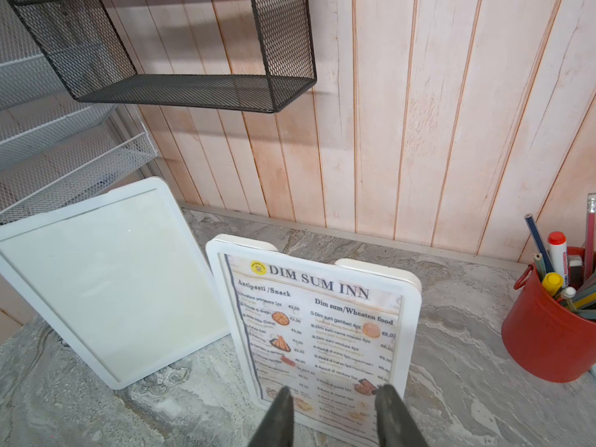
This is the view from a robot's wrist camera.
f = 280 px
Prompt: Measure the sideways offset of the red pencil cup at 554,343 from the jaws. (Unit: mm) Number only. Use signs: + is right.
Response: 225

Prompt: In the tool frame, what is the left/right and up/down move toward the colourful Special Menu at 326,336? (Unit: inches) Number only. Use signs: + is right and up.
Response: (-0.5, -3.0)

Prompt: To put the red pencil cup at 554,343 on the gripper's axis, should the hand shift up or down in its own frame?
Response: down

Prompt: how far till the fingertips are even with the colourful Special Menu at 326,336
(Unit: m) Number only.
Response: 0.109

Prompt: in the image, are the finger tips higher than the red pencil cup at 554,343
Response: no

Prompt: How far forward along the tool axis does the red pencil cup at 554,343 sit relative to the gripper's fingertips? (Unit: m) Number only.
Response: 0.156

